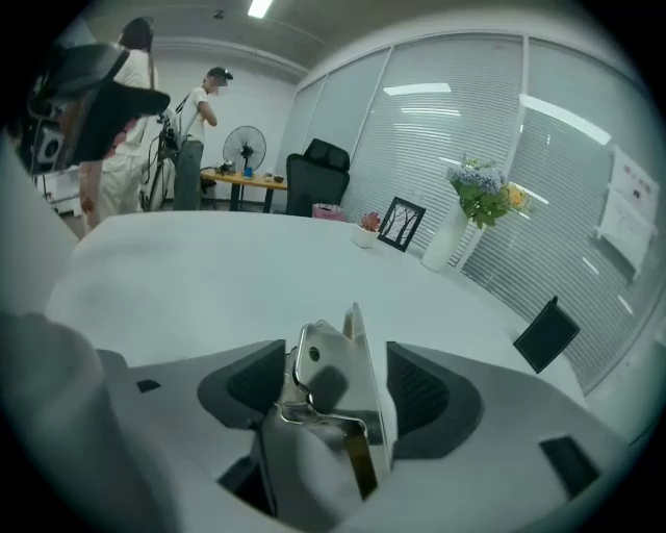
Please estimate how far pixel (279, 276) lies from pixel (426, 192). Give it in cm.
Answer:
92.5 cm
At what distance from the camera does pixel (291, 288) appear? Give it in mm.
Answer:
180 mm
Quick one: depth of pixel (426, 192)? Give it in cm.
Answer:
76.3 cm
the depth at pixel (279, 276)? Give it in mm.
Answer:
193 mm
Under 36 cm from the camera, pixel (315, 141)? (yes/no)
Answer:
No
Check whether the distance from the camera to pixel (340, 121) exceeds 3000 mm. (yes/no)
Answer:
No
